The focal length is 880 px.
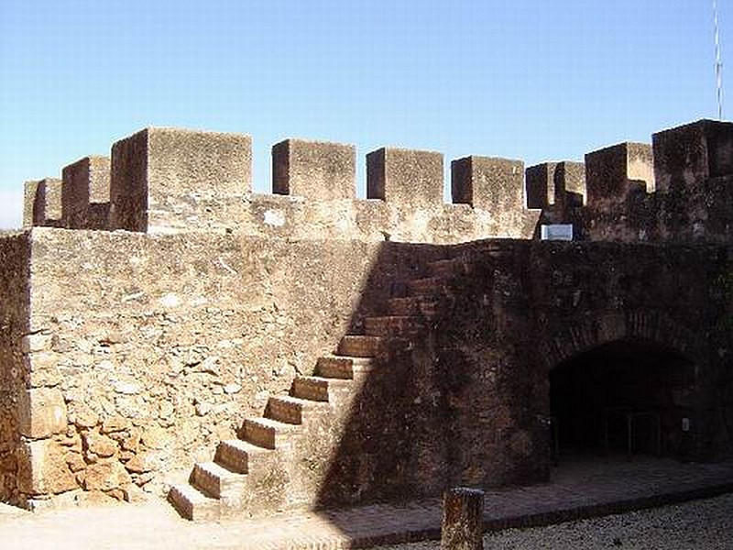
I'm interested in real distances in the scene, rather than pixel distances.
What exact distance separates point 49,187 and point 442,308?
7.72 metres

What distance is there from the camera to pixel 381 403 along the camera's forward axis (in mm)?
8469

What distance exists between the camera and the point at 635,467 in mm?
10125

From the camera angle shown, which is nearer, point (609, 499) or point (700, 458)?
point (609, 499)

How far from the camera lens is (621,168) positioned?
12.8 meters

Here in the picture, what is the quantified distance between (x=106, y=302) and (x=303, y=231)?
398 cm

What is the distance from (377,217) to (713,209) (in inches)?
176

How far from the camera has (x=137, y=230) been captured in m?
10.6

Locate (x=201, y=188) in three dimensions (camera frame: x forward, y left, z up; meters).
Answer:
(10.79, 2.03, 1.06)

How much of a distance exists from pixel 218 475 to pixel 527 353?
11.1ft

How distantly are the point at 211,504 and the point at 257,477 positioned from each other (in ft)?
1.55

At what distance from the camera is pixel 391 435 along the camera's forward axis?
8500mm

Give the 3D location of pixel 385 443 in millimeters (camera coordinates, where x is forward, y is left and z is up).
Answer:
(8469, -181, -1620)

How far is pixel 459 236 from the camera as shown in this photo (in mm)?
13219

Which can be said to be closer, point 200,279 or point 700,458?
point 200,279

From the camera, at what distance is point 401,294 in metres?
9.80

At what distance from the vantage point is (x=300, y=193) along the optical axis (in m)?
11.6

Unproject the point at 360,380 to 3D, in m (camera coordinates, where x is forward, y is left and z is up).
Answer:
(8.40, 0.06, -1.01)

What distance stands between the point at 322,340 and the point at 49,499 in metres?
3.05

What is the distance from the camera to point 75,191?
12219mm

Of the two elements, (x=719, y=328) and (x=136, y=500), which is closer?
(x=136, y=500)
